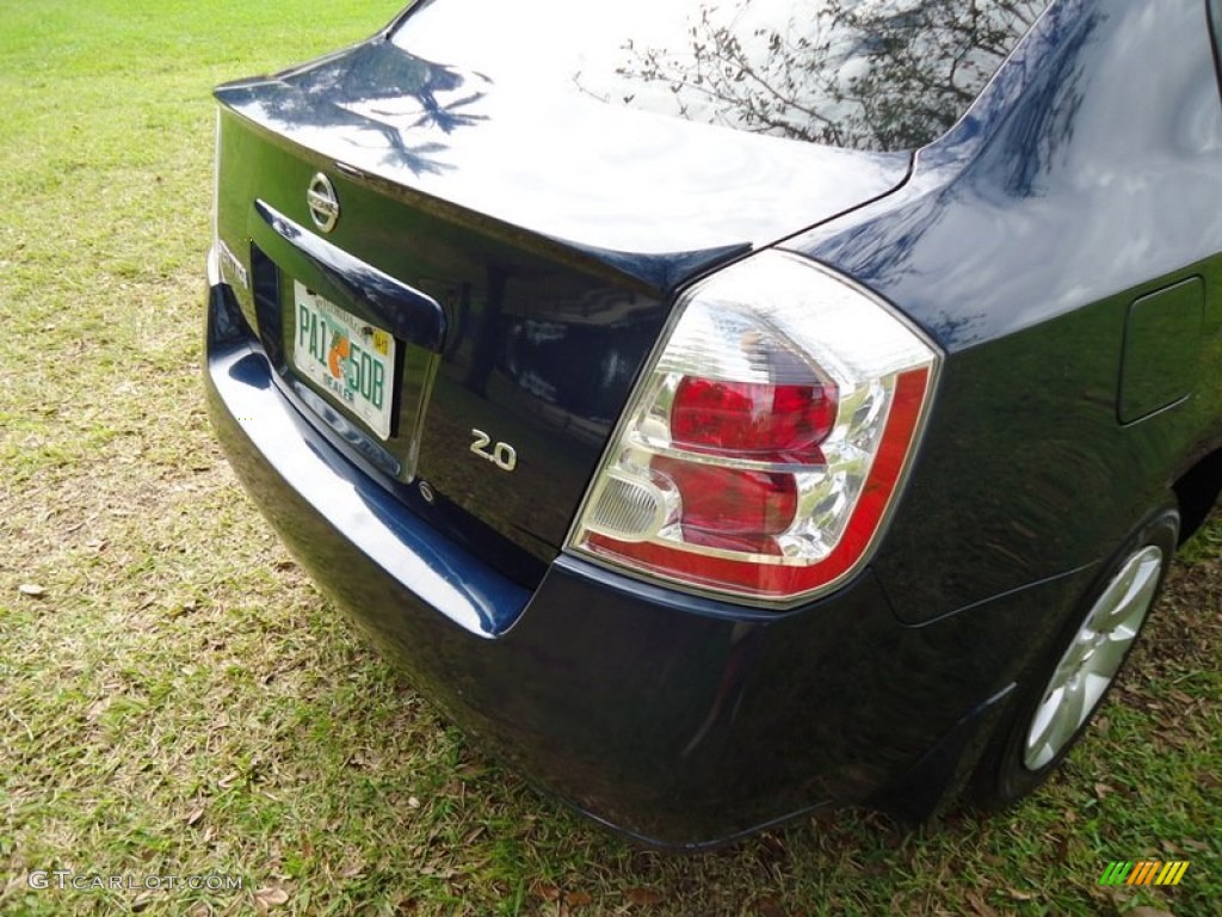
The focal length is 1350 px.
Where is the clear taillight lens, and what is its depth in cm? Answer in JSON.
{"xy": [763, 438], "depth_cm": 166.9}
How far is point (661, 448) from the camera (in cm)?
169.9
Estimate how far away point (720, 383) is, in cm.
166.9
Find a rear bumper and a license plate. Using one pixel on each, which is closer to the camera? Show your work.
Rear bumper: pixel (633, 651), depth: about 172.0 cm
License plate: pixel (345, 357), depth: about 210.5 cm
Comparison: 172.0 < 210.5
Answer: rear bumper
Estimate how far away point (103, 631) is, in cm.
278.4
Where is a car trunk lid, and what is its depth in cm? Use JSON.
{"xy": [492, 263], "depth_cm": 180.8}
